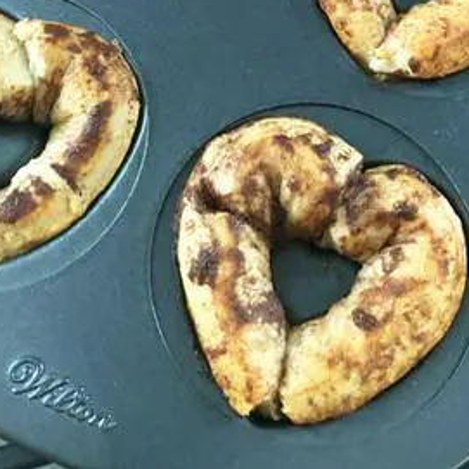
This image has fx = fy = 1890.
Query: What's the camera depth reading for the point at (132, 102) (mm)? Format: JSON
Result: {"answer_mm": 576}
Query: Any idea how far the point at (132, 97) is from the golden brown dough at (338, 218) (mm)? Format: JSON
Result: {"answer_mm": 73}
Query: What's the z-distance of the golden brown dough at (338, 218) from the camera (mm)? Format: JSON
Result: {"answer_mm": 558}
Query: How far from the camera would you say the point at (132, 97) is (mm)? Format: JSON
Result: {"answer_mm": 577}
Query: Compute the depth of the point at (154, 33) in camera coordinates. Report lengths in mm. Format: JSON
Result: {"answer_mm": 592}
